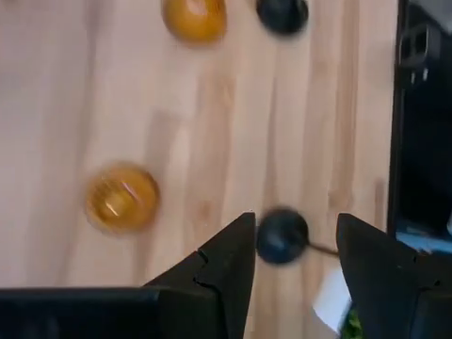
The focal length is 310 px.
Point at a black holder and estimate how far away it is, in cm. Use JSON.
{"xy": [282, 236], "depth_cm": 34.0}
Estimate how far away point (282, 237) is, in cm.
34.0
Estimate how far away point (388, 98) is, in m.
0.431
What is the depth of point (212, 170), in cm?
33.0
